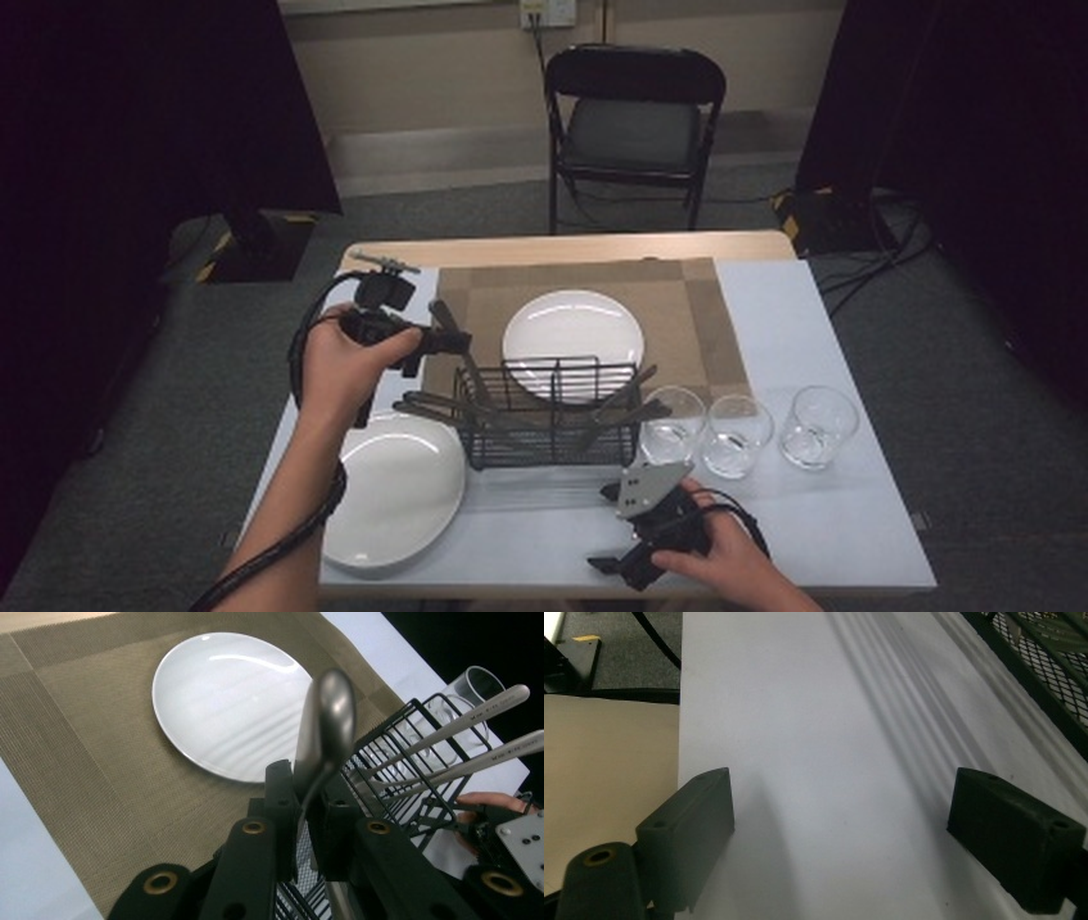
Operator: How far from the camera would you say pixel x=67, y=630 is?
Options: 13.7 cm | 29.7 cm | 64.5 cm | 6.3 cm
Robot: 29.7 cm
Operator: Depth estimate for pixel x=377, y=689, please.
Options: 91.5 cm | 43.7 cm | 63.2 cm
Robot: 43.7 cm
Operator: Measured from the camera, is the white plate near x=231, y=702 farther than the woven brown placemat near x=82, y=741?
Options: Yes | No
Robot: Yes
